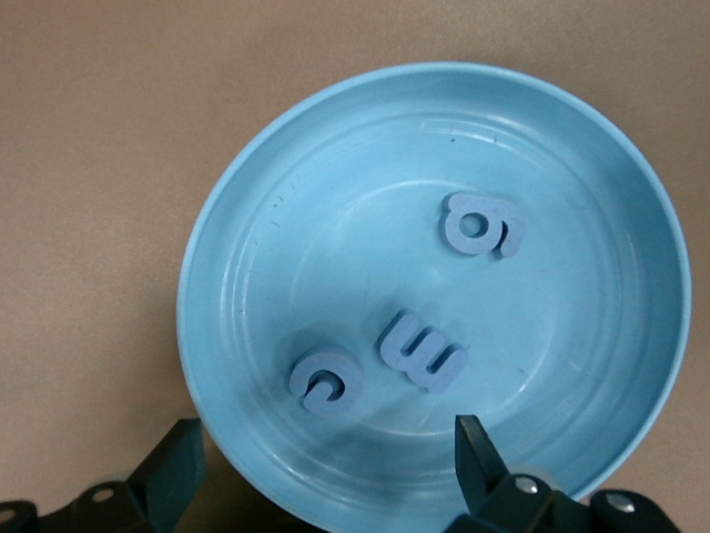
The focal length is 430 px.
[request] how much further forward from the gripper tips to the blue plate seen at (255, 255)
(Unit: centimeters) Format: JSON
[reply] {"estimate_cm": 2.0}
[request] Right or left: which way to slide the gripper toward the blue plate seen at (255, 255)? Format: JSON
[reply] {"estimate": "left"}
